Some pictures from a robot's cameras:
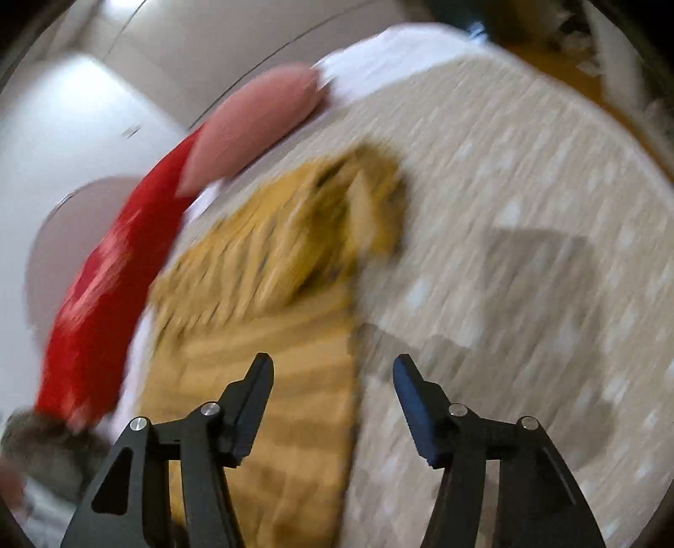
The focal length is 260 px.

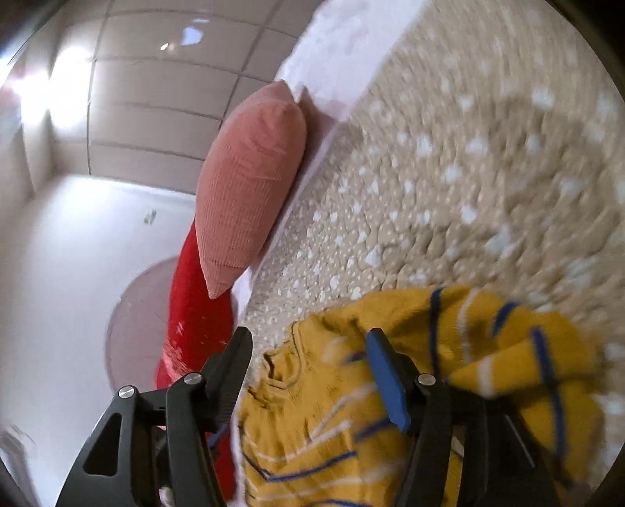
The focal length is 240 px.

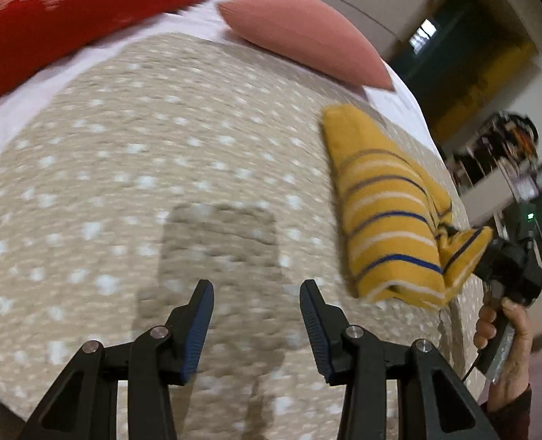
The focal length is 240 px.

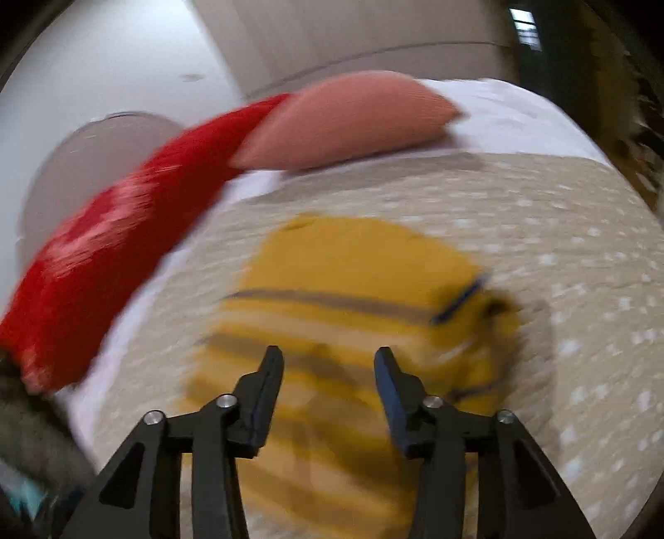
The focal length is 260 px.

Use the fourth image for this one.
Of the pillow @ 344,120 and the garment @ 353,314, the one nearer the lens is the garment.
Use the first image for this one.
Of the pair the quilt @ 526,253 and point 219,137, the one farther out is point 219,137.
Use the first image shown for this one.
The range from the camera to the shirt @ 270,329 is twenty-one centimetres.
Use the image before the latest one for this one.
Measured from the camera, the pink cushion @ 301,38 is thirty-seven centimetres away.
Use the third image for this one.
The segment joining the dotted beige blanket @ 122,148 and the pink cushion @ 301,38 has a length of forty centimetres.
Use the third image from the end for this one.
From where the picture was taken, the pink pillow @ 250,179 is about thirty centimetres away.
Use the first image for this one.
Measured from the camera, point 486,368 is eleven centimetres away.
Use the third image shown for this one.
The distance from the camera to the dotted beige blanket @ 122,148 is nineteen centimetres.
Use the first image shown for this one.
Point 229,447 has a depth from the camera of six centimetres.
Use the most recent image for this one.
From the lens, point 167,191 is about forty-five centimetres away.
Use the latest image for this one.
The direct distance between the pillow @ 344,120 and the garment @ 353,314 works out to thirty-four centimetres.
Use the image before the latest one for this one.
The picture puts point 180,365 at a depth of six centimetres.
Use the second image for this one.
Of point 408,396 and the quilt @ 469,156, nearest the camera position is point 408,396.
